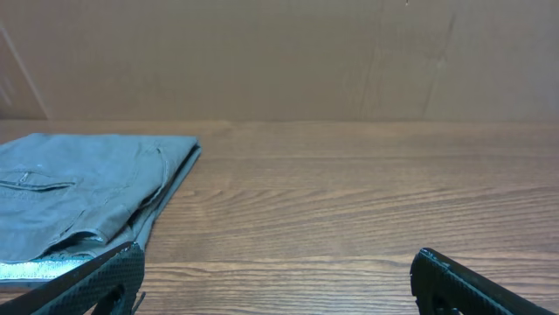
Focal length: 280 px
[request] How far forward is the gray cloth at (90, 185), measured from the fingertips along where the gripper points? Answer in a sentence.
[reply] That'd be 0.222 m.
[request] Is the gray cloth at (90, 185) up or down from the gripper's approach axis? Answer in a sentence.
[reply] It's down in the gripper's frame.
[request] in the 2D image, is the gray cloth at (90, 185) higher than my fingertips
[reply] Yes.
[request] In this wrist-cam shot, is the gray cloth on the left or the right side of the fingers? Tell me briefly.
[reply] Left, I think.
